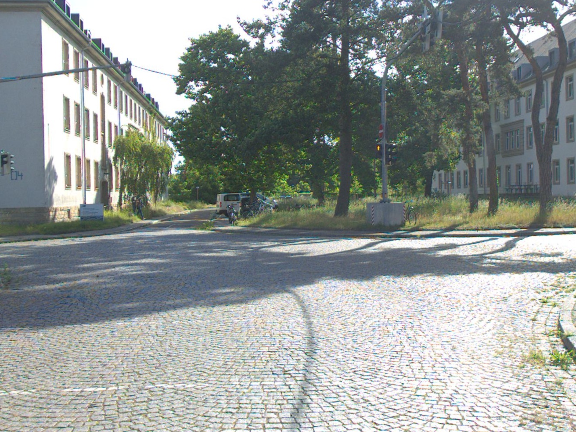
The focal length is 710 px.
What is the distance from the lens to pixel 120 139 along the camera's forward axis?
58381 mm

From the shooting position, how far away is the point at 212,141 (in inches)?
1923

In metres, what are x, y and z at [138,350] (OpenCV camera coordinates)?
(-1.48, 1.27, 7.09)

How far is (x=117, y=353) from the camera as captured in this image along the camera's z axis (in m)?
7.02

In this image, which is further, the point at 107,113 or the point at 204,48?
the point at 107,113

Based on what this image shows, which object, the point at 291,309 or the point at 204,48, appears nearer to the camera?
the point at 291,309

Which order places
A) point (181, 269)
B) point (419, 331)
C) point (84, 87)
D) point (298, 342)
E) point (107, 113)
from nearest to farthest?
point (298, 342), point (419, 331), point (181, 269), point (84, 87), point (107, 113)

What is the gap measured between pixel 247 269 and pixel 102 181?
43314mm

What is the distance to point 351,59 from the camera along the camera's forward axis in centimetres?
3549

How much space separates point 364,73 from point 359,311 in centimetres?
2728

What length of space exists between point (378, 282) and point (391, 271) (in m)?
1.84

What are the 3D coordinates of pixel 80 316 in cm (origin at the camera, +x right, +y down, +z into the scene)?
(-269, 125, 924)

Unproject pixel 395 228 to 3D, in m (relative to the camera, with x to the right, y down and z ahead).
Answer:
(4.40, 0.46, 28.96)

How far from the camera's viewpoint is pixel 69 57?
45.7m

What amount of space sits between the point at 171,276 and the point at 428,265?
5.43 meters

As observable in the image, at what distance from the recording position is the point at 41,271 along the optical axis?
15.5 m

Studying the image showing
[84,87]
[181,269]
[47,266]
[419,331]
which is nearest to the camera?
[419,331]

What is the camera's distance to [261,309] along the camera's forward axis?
31.2ft

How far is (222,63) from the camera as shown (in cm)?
4921

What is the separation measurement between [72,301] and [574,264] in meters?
10.7

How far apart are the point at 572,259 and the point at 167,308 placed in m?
10.6

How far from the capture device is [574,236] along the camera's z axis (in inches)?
921

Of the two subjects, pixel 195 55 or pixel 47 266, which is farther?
pixel 195 55
